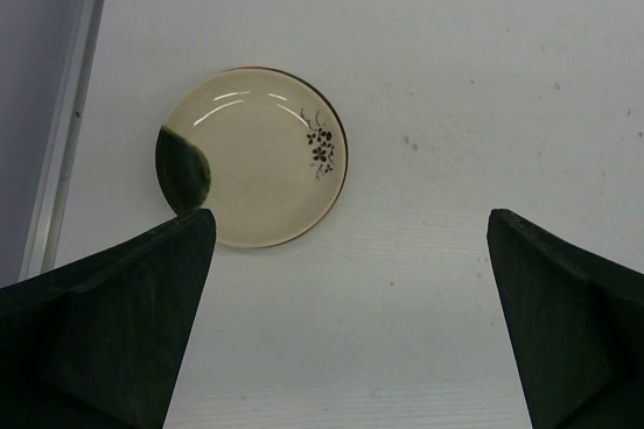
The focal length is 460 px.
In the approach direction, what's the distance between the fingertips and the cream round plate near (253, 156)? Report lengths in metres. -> Approximately 0.172 metres.
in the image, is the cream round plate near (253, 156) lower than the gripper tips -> No.
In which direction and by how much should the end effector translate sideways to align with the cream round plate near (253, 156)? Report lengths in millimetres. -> 90 millimetres left to line up with the cream round plate near (253, 156).
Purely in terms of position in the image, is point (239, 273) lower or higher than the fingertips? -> In the image, point (239, 273) appears lower than the fingertips.
